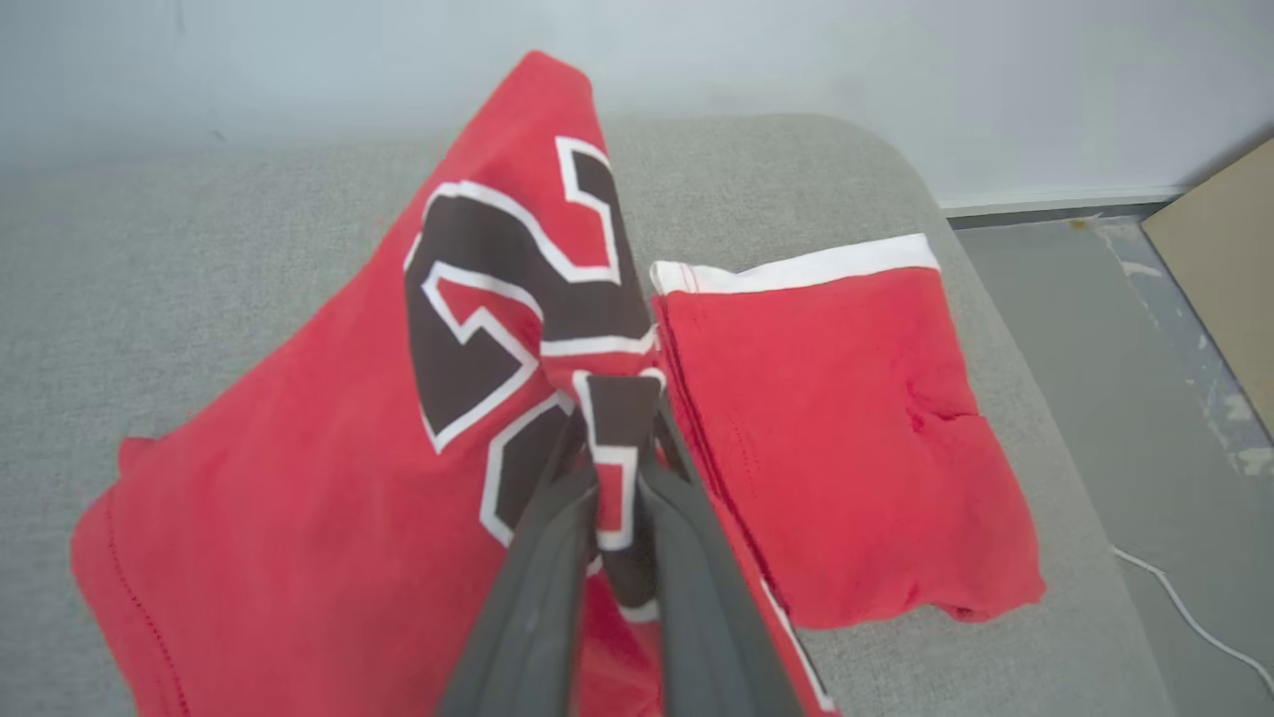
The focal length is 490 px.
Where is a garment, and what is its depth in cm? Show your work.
Location: (842, 441)
Endpoints: (778, 262), (906, 611)
Span in pixels = √((906 − 778)² + (611 − 262)²) = 372 px
Real span ≈ 14.9 cm
Depth = focal length × real span ÷ span in pixels = 490 × 14.9 ÷ 372 = 19.6 cm
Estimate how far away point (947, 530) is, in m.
0.183
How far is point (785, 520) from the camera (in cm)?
16.1
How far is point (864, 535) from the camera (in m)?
0.172
